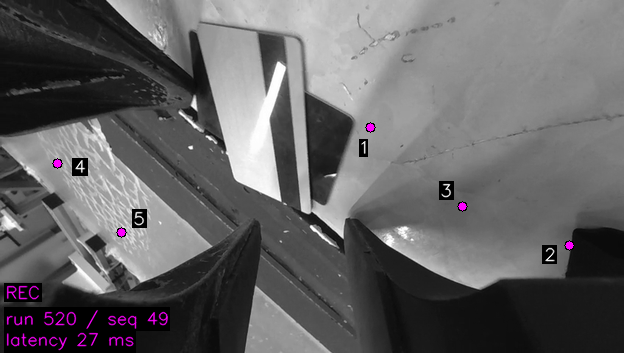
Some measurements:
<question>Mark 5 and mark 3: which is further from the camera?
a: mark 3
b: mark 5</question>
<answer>b</answer>
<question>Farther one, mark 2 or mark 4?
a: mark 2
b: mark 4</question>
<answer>b</answer>
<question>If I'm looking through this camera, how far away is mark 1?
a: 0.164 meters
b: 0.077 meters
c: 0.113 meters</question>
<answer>c</answer>
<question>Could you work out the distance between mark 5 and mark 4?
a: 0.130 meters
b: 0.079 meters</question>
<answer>a</answer>
